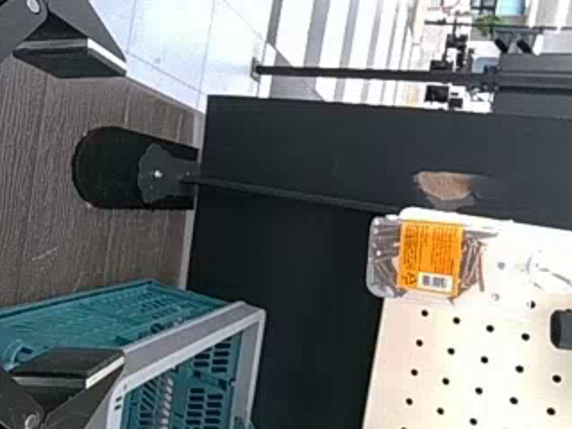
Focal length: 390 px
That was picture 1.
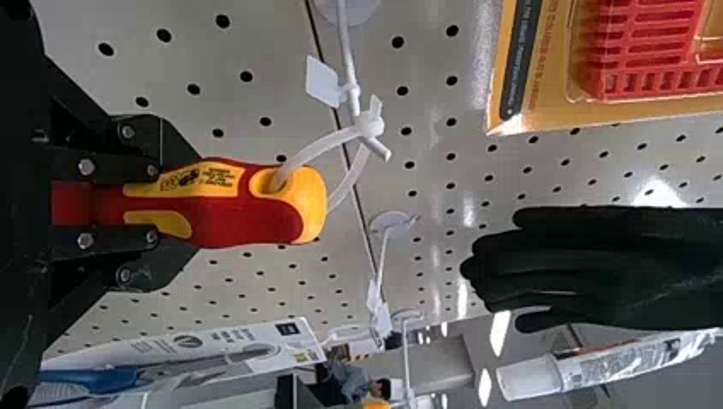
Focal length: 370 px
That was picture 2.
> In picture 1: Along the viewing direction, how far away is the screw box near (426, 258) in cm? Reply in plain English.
Along the camera's viewing axis, the screw box near (426, 258) is 27.8 centimetres out.
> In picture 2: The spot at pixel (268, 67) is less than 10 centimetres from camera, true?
No
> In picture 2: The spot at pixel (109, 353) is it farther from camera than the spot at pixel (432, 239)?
No
